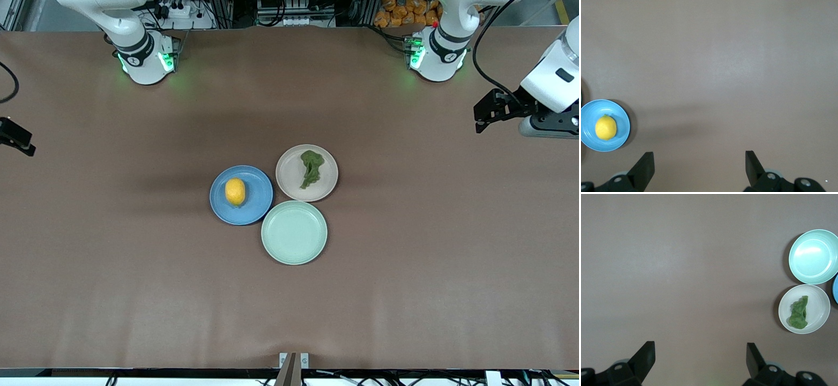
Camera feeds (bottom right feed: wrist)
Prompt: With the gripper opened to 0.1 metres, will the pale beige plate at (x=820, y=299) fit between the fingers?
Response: No.

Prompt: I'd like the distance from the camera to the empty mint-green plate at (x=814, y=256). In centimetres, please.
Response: About 58.0 centimetres.

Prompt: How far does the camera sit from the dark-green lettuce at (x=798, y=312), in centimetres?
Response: About 58.5 centimetres.

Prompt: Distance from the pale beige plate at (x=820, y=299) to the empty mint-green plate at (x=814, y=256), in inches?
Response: About 6.7 inches.

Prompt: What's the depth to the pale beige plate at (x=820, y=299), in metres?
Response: About 0.597 metres.

